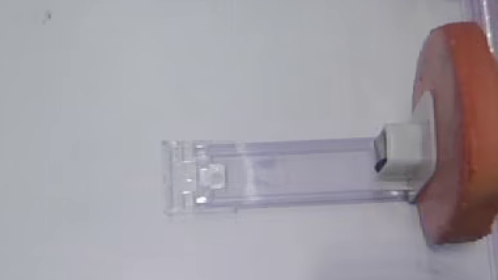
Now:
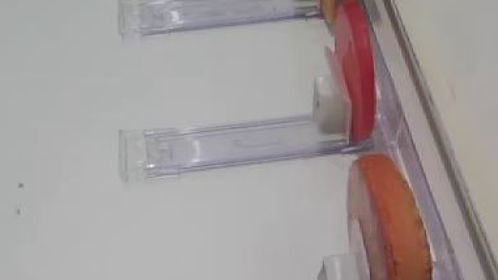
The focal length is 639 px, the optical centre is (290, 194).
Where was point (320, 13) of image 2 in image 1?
out of view
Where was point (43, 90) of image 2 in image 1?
out of view
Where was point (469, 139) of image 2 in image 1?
out of view
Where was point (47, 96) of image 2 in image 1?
out of view
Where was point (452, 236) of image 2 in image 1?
out of view
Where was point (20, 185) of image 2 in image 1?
out of view
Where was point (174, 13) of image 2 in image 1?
out of view
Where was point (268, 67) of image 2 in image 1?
out of view
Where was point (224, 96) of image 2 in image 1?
out of view
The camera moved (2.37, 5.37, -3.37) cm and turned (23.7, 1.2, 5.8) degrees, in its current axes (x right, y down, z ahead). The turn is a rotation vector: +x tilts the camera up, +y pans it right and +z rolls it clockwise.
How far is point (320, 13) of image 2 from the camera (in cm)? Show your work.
In image 1: out of view, so can't triangulate
Estimated depth ≈ 49.0 cm
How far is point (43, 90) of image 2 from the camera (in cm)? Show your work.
In image 1: out of view, so can't triangulate
Estimated depth ≈ 44.6 cm
